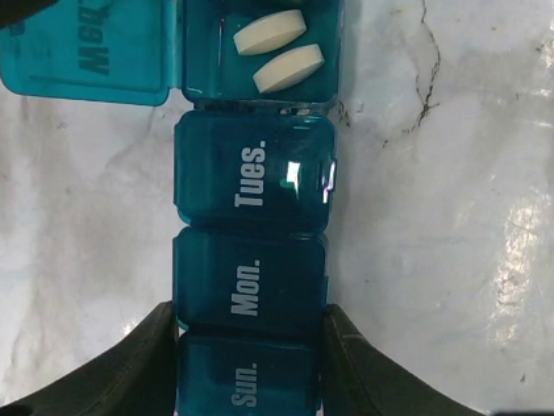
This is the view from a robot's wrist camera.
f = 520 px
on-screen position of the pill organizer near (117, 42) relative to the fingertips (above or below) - Above
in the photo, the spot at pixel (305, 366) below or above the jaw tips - Below
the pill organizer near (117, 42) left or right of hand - Left
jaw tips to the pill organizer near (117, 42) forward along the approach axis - 28 mm
